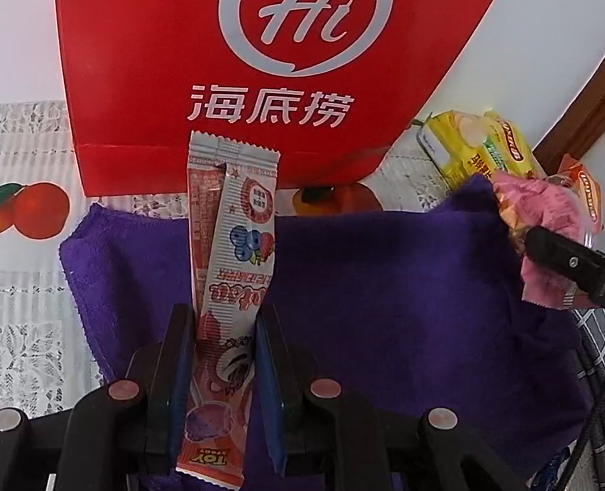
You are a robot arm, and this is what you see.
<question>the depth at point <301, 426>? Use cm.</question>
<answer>7.4 centimetres</answer>
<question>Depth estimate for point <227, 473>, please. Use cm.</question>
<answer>10.8 centimetres</answer>
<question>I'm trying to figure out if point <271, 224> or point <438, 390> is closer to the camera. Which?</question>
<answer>point <271, 224></answer>
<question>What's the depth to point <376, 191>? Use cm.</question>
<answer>33.3 centimetres</answer>
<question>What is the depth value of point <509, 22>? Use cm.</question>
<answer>33.4 centimetres</answer>
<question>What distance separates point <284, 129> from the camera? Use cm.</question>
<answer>22.3 centimetres</answer>
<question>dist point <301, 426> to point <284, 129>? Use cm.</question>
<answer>18.4 centimetres</answer>
